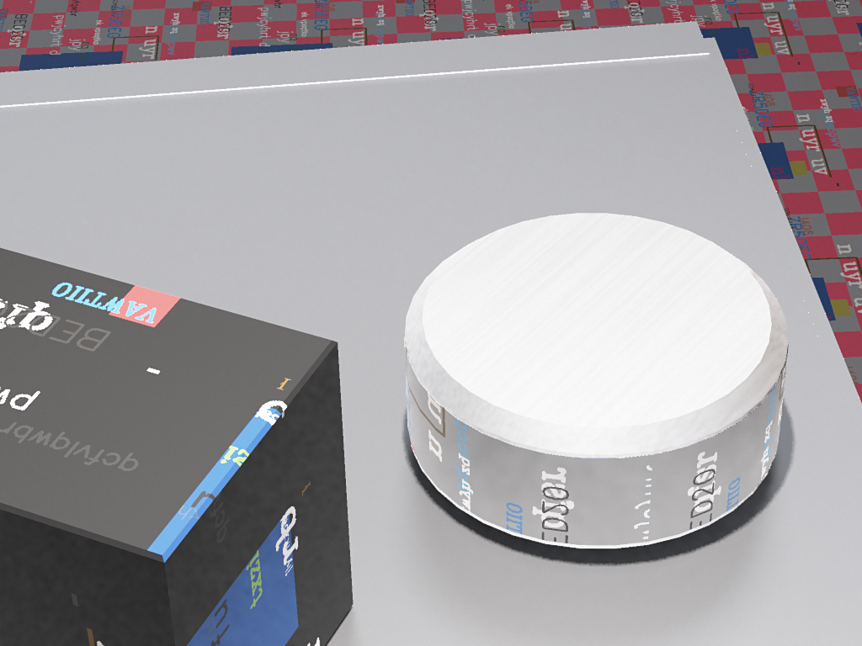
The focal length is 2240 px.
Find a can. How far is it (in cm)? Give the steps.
Pixel: (595, 380)
Endpoints: (406, 372), (783, 389)
Size in the image = √((783 - 406)² + (389 - 372)²) = 377 px
Physical size ≈ 8.2 cm
Distance = focal length · physical size / size in the image = 2240 · 8.2 / 377 = 48.7 cm
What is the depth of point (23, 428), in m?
0.411
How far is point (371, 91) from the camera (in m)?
0.635
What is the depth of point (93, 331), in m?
0.433
